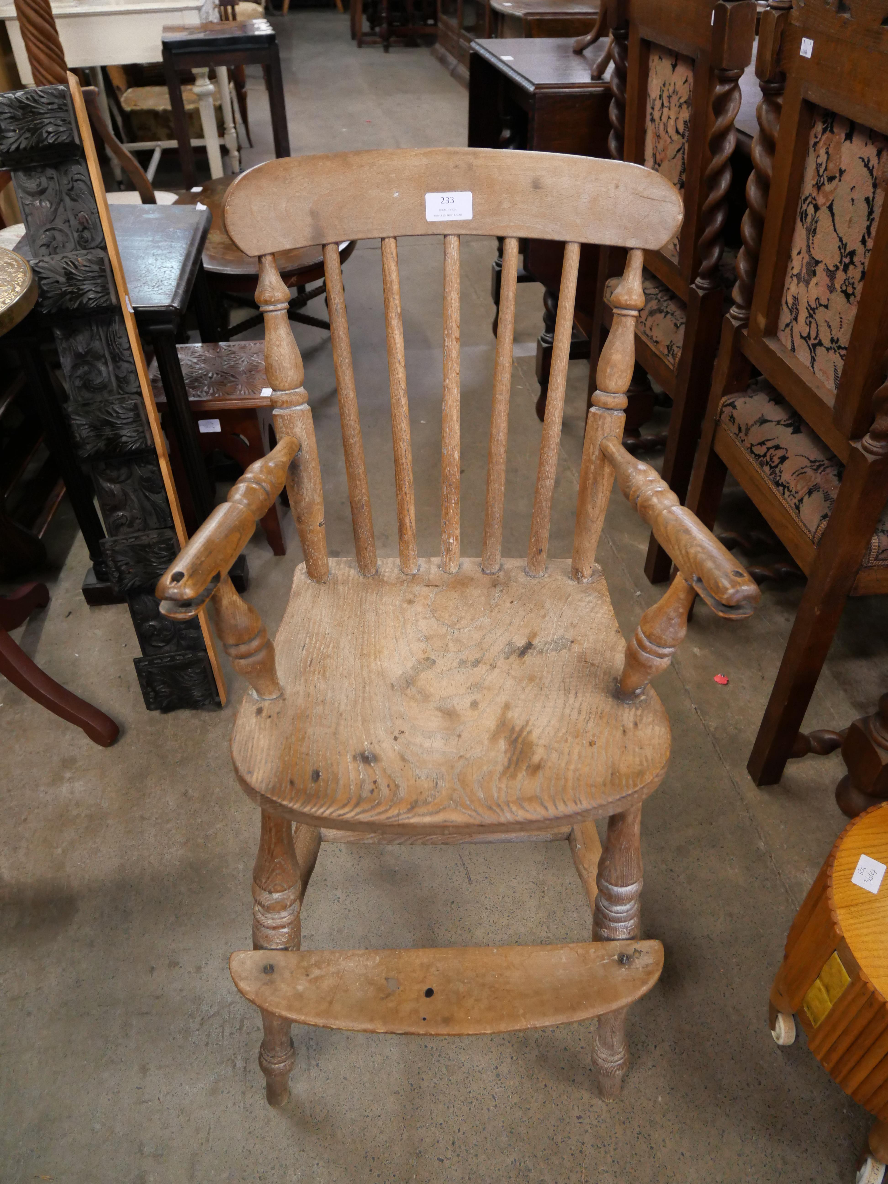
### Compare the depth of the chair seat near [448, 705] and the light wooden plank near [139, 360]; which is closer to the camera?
Should be the chair seat.

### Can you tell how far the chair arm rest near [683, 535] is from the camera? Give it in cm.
Its depth is about 88 cm.

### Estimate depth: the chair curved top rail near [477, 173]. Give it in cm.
It's roughly 103 cm from the lens.

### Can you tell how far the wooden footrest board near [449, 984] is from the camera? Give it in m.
Close to 0.99 m.

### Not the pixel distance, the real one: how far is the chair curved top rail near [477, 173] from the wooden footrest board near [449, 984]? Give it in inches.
Roughly 28 in in a straight line.

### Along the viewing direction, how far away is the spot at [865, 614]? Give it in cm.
It's about 166 cm away.

